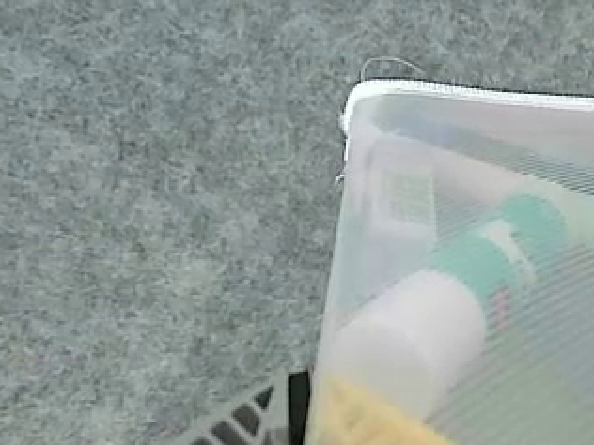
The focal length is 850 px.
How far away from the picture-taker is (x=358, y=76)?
0.859 ft

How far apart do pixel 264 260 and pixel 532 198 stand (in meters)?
0.09

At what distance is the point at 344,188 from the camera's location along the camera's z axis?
237 millimetres

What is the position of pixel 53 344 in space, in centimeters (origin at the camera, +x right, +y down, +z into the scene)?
(-7.2, 3.7, 26.2)

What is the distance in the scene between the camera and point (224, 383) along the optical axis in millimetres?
263

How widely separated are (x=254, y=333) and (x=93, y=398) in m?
0.05

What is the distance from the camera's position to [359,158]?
236 millimetres

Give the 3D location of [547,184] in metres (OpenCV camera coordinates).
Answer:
(0.060, -0.009, 0.199)

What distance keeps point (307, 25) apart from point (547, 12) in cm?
7.5

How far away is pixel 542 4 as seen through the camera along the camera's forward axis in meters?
0.26

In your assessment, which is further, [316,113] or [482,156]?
[316,113]

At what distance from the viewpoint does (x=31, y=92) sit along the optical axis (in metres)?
0.26

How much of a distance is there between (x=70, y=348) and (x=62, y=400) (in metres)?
0.02

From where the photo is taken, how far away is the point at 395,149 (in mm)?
217

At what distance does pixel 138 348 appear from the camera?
0.26 metres

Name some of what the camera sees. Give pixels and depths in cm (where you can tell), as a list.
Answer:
- green-capped pen [500,254]
- stubby white cylinder [406,340]
- grey table [76,12]: 26.0 cm

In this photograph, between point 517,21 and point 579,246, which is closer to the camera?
point 579,246

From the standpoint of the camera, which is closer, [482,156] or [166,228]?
[482,156]
